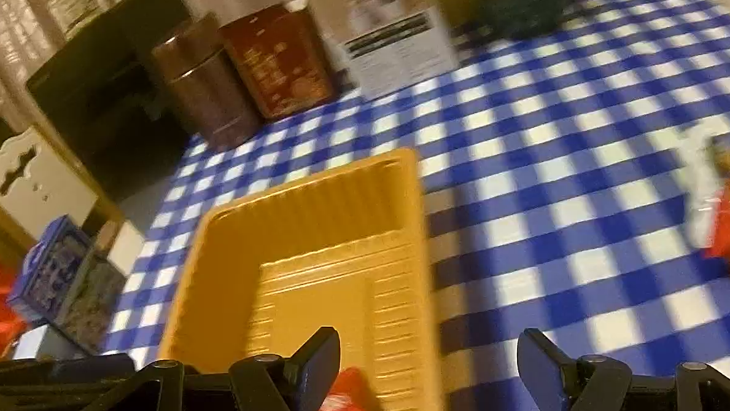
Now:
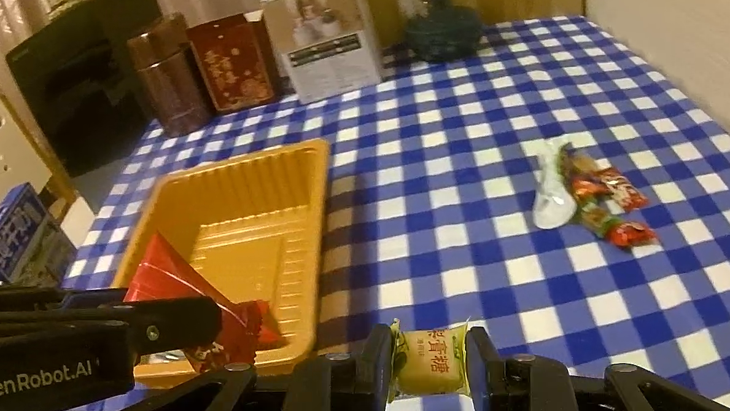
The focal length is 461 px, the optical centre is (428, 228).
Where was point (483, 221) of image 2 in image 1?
[627, 242]
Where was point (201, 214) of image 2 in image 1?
[261, 249]
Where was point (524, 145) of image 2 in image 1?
[650, 136]
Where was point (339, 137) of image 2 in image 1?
[421, 139]
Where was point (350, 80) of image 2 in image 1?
[421, 67]
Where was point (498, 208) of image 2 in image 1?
[642, 223]
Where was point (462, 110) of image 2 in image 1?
[564, 95]
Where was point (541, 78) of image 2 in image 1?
[647, 52]
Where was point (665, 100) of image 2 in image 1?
out of view
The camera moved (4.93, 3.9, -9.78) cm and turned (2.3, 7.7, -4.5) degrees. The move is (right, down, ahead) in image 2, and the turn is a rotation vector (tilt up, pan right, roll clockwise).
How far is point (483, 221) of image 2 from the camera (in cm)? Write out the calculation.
Match in image 1: (627, 242)
Lens distortion: too large to triangulate
Depth: about 42.5 cm
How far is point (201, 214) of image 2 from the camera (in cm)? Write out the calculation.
Match in image 1: (261, 249)
Lens distortion: too large to triangulate
Depth: about 49.1 cm
